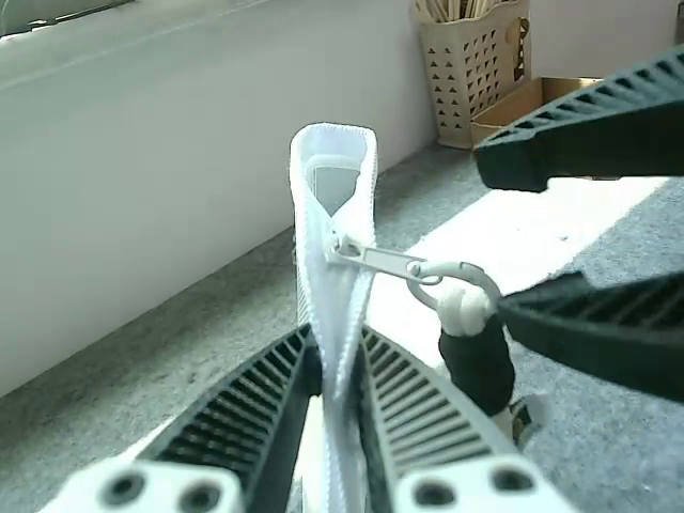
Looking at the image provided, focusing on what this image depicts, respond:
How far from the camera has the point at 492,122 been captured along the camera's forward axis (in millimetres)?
680

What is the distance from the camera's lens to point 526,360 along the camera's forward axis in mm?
350

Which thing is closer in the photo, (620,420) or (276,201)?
(620,420)

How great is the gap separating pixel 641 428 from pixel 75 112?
484mm

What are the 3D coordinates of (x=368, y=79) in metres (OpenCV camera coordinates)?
(0.036, -0.222, 0.609)

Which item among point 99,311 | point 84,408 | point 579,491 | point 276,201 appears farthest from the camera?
point 276,201

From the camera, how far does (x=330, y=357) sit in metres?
0.13

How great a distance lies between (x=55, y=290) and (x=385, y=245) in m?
0.33

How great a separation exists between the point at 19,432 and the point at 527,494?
477 millimetres

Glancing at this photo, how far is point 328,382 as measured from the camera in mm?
129

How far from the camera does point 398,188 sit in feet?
2.14

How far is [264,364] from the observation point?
11.9 cm

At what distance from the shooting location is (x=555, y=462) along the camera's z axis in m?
0.28

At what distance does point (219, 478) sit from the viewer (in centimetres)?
7.7

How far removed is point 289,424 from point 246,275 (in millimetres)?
454

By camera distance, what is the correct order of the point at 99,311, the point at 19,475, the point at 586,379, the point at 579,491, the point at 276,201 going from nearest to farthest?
the point at 579,491 < the point at 586,379 < the point at 19,475 < the point at 99,311 < the point at 276,201

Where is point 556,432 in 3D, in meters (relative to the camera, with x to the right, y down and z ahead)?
(0.133, 0.108, 0.297)

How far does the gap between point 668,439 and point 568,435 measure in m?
0.05

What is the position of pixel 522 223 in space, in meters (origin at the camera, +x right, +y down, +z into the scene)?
(0.190, -0.034, 0.504)

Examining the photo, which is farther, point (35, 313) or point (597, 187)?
point (597, 187)

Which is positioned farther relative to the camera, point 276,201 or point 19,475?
point 276,201

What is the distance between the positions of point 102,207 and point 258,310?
17.5cm

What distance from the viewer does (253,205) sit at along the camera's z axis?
554 millimetres
